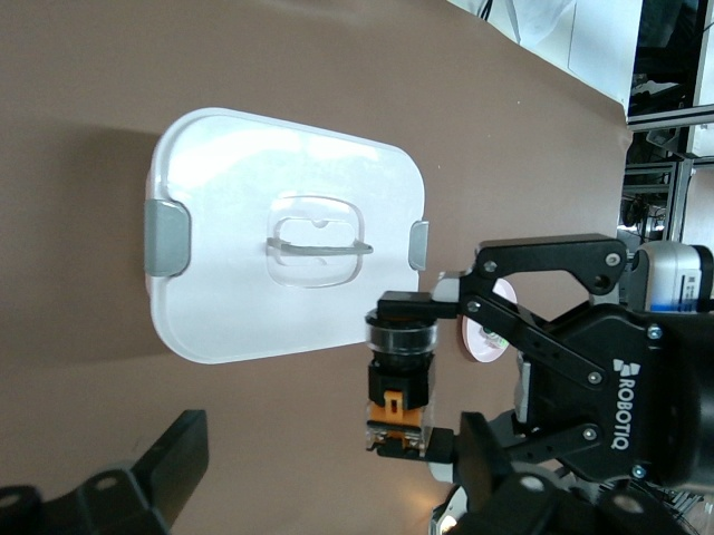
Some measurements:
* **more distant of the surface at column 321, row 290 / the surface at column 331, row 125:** The surface at column 331, row 125.
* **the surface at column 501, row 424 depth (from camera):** 24.2 cm.
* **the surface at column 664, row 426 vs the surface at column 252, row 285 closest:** The surface at column 664, row 426.
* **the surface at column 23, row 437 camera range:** 44.4 cm.
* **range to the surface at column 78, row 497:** 10.0 cm.
